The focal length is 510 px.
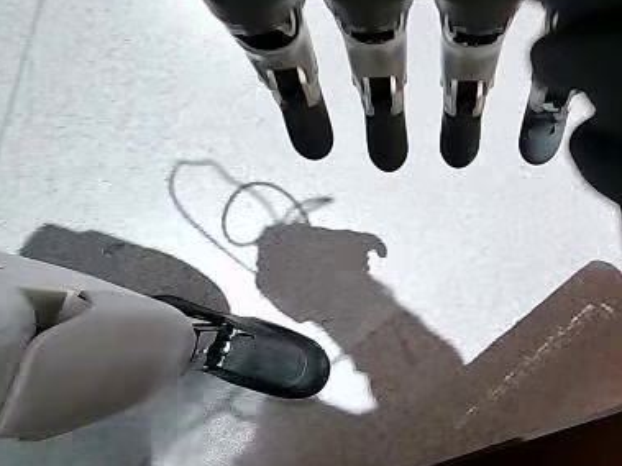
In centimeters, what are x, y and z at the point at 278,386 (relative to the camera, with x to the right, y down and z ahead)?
(-3.3, 15.4, 51.4)

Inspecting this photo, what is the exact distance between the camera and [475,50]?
150 millimetres

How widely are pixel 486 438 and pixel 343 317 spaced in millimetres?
209

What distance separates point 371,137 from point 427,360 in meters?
0.408

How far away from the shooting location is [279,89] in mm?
150

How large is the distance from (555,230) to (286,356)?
338 mm

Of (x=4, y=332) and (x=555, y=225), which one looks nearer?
(x=4, y=332)

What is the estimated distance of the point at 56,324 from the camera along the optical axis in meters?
0.234

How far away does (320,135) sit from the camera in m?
0.169

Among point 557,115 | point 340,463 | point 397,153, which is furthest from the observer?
point 340,463

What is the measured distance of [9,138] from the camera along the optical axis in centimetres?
56.4

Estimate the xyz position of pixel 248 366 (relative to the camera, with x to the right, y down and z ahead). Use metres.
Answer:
(-0.061, 0.132, 0.509)

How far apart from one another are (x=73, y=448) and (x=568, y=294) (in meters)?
0.544

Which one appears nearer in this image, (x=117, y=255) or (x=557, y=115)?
(x=557, y=115)

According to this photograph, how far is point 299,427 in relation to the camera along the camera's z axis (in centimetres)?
53.0

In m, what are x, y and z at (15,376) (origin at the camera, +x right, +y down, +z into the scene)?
(-0.109, 0.055, 0.210)

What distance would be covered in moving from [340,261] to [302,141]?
1.298ft

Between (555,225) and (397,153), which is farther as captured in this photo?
(555,225)

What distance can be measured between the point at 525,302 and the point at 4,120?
560 millimetres

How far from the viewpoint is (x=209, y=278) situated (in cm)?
55.3

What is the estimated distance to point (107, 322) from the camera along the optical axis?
261 mm

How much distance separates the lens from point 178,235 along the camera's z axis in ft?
1.829

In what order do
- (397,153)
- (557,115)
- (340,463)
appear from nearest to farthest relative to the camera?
(557,115) < (397,153) < (340,463)
